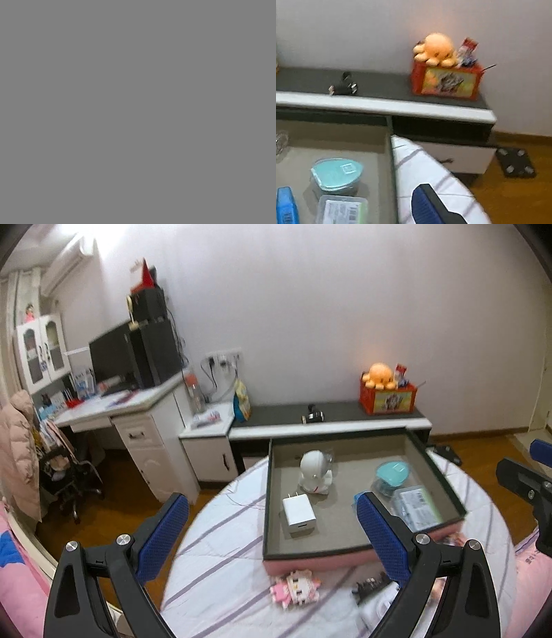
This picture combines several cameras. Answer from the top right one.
Which one is more in the foreground, the round tabletop at (423, 169) or the spot at pixel (515, 134)?
Options: the spot at pixel (515, 134) | the round tabletop at (423, 169)
the round tabletop at (423, 169)
Which one is more in the foreground, the spot at pixel (549, 152) or the spot at pixel (299, 75)?
Options: the spot at pixel (299, 75) | the spot at pixel (549, 152)
the spot at pixel (299, 75)
Which one is more in the foreground, the spot at pixel (291, 202) or the spot at pixel (517, 89)?
Options: the spot at pixel (517, 89) | the spot at pixel (291, 202)
the spot at pixel (291, 202)
Which one is more in the foreground, the spot at pixel (355, 195) or the spot at pixel (301, 10)?
Options: the spot at pixel (355, 195) | the spot at pixel (301, 10)
the spot at pixel (355, 195)
